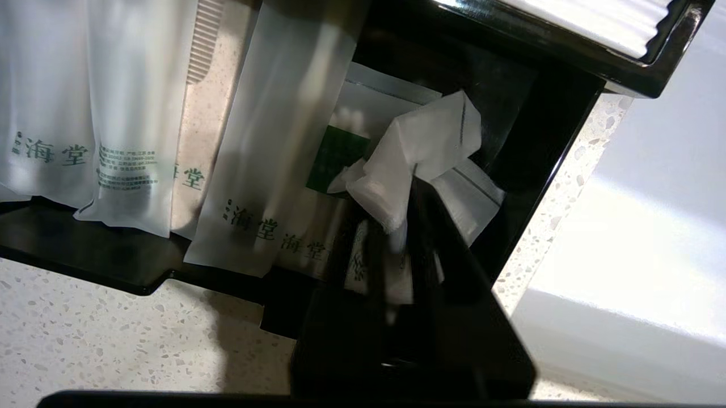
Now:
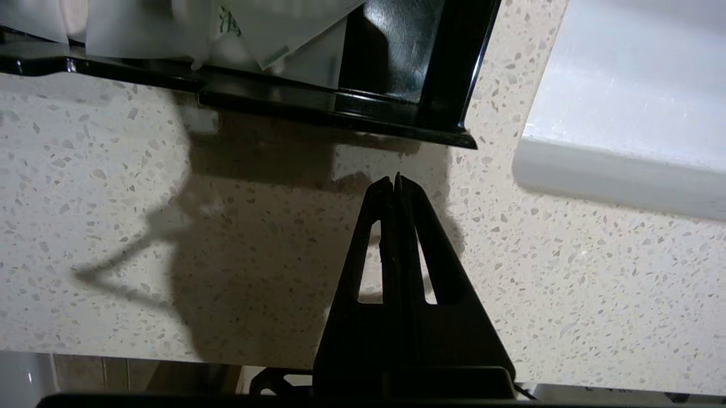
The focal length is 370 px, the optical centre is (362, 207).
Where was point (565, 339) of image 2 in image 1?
out of view
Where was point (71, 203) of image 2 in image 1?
[132, 324]
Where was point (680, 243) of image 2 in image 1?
out of view
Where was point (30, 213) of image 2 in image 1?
[98, 327]
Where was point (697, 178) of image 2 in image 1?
[670, 341]
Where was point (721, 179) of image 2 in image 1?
[693, 344]
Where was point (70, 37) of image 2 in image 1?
[171, 232]
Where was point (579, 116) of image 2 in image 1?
[569, 269]
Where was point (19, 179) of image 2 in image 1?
[98, 303]
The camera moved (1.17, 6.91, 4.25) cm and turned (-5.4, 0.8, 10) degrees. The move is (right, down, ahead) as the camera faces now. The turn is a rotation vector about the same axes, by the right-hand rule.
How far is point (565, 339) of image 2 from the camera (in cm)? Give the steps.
Same point in image 1: out of view, so can't triangulate
Estimated depth ≈ 22.8 cm
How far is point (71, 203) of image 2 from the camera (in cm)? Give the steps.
Same point in image 1: (132, 324)
Lens distortion: small
Without the rotation = (132, 324) rotated by (5.4, -0.8, -10) degrees = (152, 325)
Disparity in y = 325 − 203 = 122 px
Pixels from centre = 325 − 207 = 118 px
Depth = (focal length × move down − pixels from centre × move ahead) / disparity = (370 × 6.91 − 118 × 4.25) / 122 = (2556.7 − 501.5) / 122 = 2055.2 / 122 = 16.8 cm
